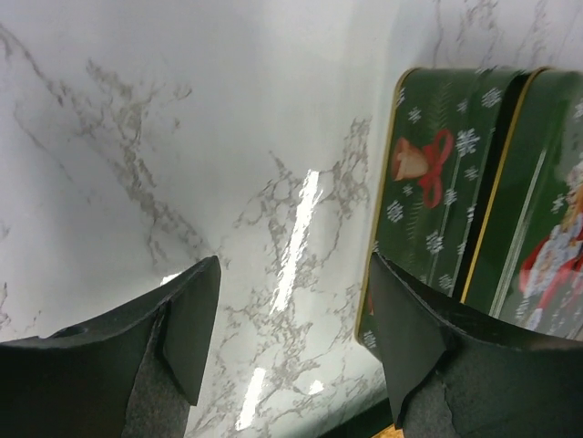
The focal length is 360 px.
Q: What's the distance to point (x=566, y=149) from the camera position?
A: 0.143 m
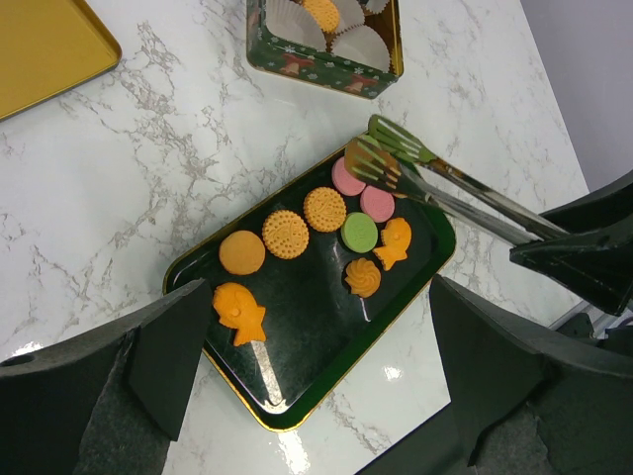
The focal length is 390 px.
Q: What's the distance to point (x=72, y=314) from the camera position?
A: 0.297 m
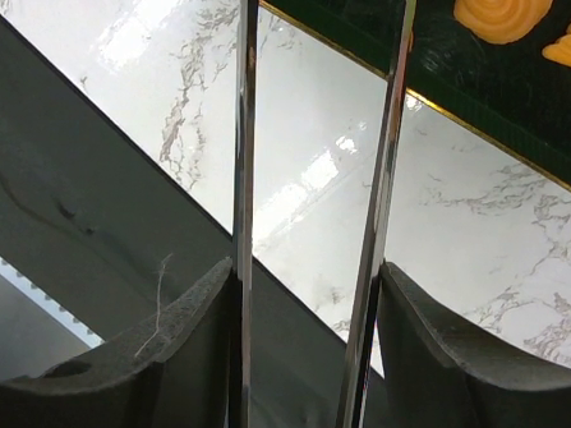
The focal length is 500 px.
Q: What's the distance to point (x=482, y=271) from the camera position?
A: 0.268 m
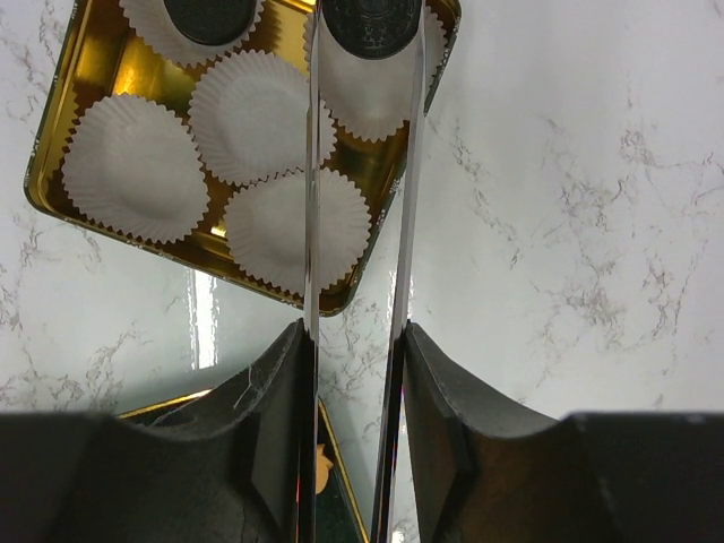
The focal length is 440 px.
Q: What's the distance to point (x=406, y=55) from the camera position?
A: 0.222 m
